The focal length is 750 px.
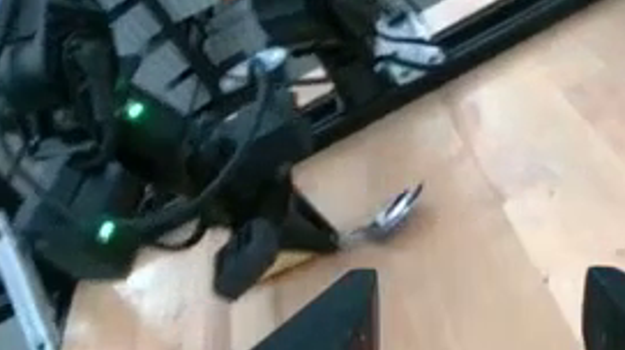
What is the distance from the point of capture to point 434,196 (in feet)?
1.907

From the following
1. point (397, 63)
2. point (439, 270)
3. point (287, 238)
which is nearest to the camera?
point (439, 270)

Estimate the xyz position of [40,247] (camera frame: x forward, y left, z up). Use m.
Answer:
(0.481, 0.165, -0.045)

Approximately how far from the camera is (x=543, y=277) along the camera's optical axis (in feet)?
1.511

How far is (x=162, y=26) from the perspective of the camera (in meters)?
2.850

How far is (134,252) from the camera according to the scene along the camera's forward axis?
497 millimetres

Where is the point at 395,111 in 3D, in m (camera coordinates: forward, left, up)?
(0.711, -0.082, 0.061)

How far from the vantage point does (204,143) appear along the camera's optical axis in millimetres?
517

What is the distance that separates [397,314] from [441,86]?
275mm

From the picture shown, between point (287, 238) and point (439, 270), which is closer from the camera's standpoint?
point (439, 270)

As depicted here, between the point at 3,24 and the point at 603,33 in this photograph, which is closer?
the point at 3,24

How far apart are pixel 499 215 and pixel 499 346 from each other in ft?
0.379

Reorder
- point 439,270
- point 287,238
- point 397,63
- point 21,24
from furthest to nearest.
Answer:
point 397,63 > point 287,238 > point 439,270 > point 21,24

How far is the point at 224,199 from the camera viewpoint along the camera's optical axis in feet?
1.708

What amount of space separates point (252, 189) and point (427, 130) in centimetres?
19.8

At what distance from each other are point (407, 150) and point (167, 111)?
0.229m

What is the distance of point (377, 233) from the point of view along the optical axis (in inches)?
23.00

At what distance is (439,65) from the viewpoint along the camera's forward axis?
69.7cm

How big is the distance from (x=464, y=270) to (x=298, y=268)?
155 millimetres

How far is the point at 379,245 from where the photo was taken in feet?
1.883

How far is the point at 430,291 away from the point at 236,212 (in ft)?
0.471

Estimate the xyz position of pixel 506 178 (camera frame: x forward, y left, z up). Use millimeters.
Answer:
(551, -148, -3)
